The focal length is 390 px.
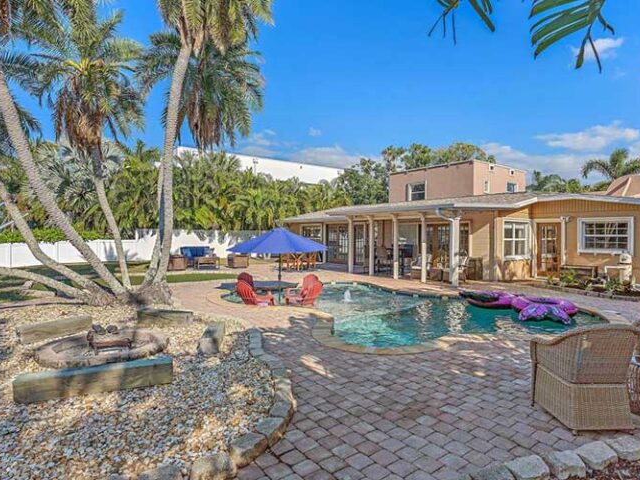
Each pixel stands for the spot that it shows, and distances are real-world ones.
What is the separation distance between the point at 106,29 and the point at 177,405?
39.5ft

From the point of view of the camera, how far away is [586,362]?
3511 millimetres

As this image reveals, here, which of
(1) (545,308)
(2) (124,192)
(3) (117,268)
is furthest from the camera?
(2) (124,192)

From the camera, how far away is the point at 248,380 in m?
5.04

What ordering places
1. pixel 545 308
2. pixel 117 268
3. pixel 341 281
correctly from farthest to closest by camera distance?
pixel 117 268, pixel 341 281, pixel 545 308

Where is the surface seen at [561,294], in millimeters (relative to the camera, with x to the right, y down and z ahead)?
(7820, 1764, 12184)

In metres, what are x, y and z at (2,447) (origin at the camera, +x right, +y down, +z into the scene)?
(-2.76, 1.81, 3.61)

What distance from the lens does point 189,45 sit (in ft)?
33.6

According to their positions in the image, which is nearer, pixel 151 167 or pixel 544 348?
pixel 544 348

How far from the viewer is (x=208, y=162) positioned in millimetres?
30671

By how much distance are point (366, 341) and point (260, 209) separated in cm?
2203

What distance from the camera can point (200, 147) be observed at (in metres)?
14.6

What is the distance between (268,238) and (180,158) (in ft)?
74.8

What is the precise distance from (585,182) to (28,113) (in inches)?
1689

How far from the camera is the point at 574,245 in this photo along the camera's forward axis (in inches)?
553

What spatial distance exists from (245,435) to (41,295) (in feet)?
36.6

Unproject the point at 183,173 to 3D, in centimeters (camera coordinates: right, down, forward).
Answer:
(-974, -478, 2891)

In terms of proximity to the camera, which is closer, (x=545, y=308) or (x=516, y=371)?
(x=516, y=371)

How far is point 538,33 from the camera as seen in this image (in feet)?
4.53

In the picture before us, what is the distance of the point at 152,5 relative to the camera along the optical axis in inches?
405

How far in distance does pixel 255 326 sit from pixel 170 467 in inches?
200

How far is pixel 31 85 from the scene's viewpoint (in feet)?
41.0

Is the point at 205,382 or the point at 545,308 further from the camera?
the point at 545,308
